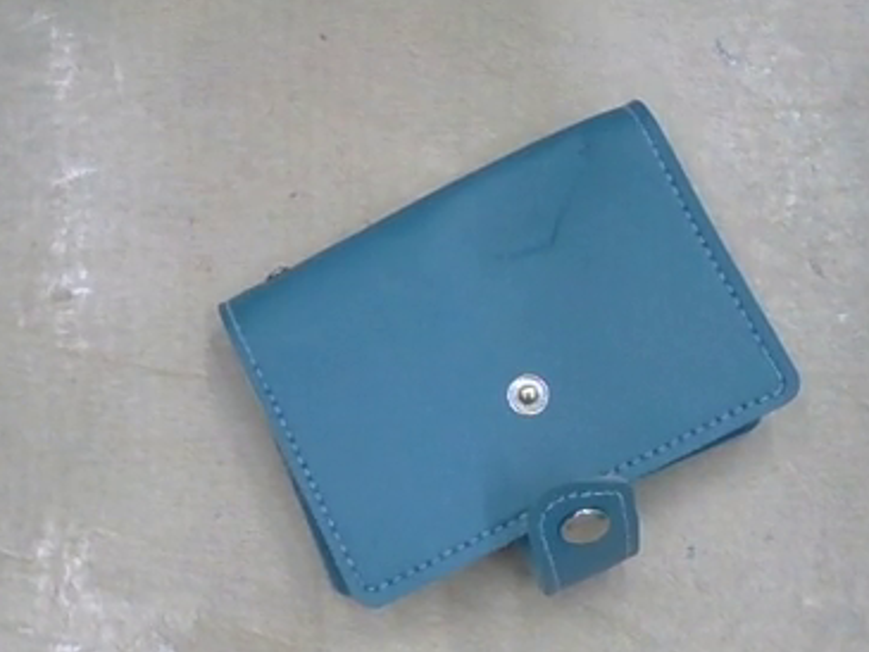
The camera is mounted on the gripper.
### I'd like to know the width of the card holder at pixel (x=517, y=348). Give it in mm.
104 mm

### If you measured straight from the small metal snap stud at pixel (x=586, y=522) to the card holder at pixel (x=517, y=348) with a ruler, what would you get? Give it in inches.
1.6 in

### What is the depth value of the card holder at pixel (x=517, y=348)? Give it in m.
0.221 m

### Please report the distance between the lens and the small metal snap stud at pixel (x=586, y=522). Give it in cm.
21.4 cm

